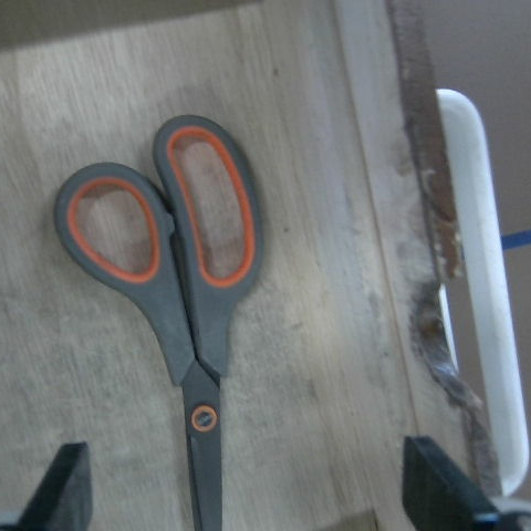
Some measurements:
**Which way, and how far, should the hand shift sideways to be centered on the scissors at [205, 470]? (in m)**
0.012 metres left

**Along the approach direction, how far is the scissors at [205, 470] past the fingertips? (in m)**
approximately 0.047 metres

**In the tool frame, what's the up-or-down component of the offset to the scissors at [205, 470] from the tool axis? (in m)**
0.030 metres down

